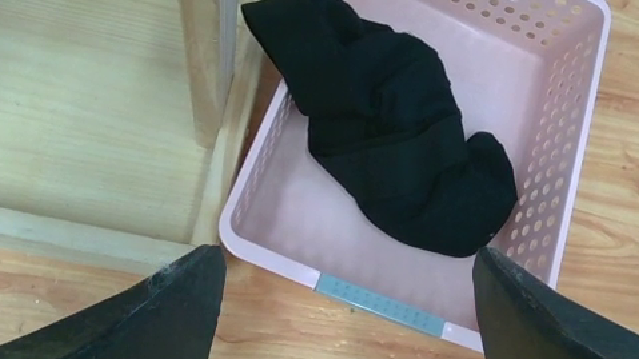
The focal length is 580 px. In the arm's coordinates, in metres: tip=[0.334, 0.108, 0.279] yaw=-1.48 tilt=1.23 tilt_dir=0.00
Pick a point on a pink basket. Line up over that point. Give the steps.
Pink basket: at (519, 46)
Going straight down, the gripper lands at: (267, 343)
Error right in the image ~ 0.206 m
Error up in the image ~ 0.262 m
Image right, in the arm's axes = (cos(yaw), sin(yaw)) = (cos(-1.48), sin(-1.48)) = (0.091, -0.996)
Image up, in the arm's axes = (-sin(yaw), cos(yaw)) = (0.996, 0.091)
Move = error right * image right + error up * image up = 0.206 * (0.091, -0.996) + 0.262 * (0.996, 0.091) = (0.280, -0.181) m
Goal = tip + move = (0.334, 0.108) + (0.280, -0.181) = (0.614, -0.073) m
Distance to move = sqrt(0.280**2 + (-0.181)**2) = 0.333 m
Already lined up (within 0.02 m)? 0.333 >= 0.02, so no
